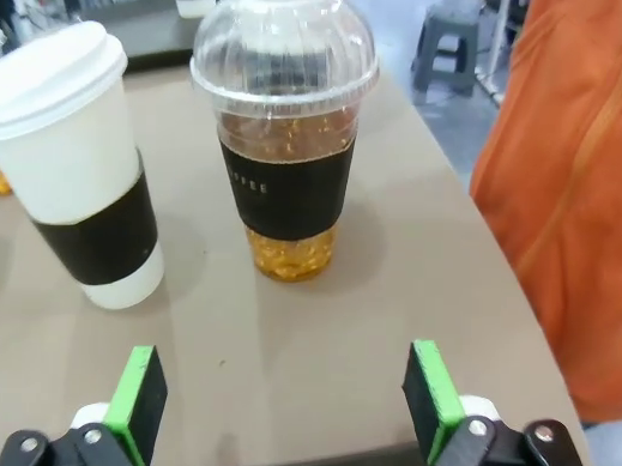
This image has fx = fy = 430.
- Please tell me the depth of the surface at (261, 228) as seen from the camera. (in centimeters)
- Close to 24.4 centimeters.
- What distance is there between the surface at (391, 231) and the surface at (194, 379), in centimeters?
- They're about 17.4 centimeters apart.
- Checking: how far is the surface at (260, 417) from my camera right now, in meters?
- Looks like 0.224 meters.
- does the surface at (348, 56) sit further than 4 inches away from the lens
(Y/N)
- Y
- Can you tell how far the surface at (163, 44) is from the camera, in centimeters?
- It's 55.8 centimeters away.
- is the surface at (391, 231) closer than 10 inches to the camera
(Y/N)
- N
